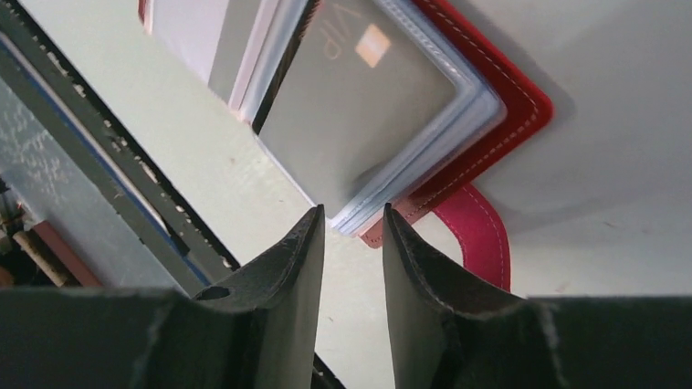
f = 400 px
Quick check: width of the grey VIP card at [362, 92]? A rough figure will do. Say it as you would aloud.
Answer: Five centimetres.
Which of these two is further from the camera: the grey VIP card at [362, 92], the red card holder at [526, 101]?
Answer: The grey VIP card.
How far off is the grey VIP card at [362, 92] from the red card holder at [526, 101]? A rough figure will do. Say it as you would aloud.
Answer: Five centimetres.
